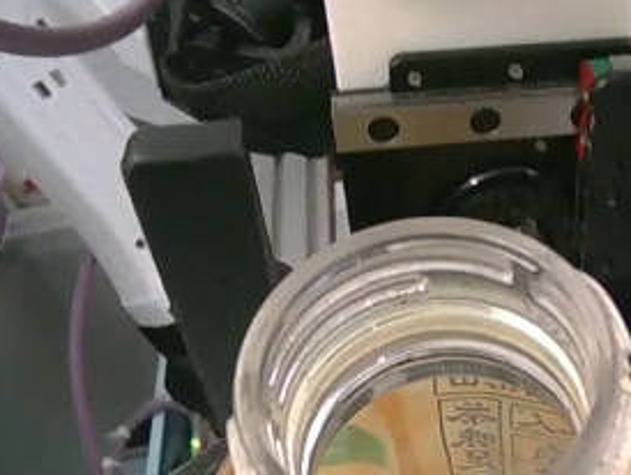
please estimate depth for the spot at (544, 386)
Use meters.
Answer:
The range from the camera to the spot at (544, 386) is 0.098 metres.
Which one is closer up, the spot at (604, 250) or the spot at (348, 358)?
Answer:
Between the spot at (604, 250) and the spot at (348, 358), the one closer to the camera is the spot at (348, 358).
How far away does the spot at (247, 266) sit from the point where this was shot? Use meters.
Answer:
Relative to the camera, the spot at (247, 266) sits at a depth of 0.171 metres.
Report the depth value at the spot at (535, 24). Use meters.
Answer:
The distance from the camera to the spot at (535, 24) is 0.174 metres.
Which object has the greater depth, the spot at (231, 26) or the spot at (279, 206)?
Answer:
Of the spot at (231, 26) and the spot at (279, 206), the more remote from the camera is the spot at (279, 206).
